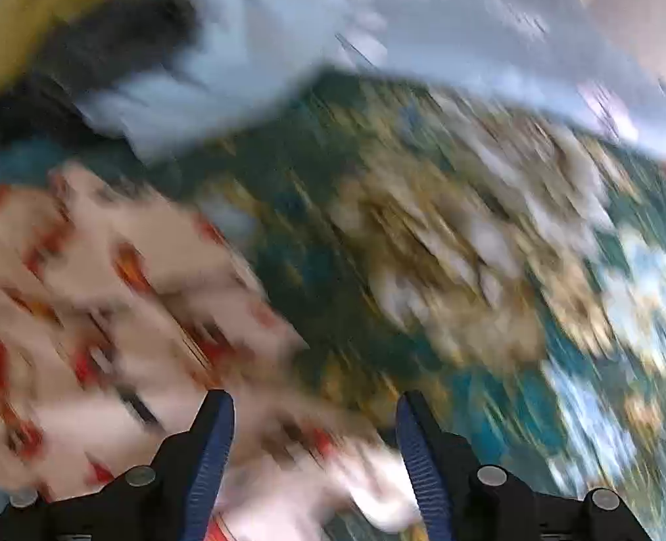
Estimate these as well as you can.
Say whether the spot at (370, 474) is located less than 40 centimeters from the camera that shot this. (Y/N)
Y.
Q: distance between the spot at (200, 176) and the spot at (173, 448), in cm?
30.1 centimeters.
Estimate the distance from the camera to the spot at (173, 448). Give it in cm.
8.2 centimeters.
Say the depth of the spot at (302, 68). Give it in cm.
38.8 centimeters.
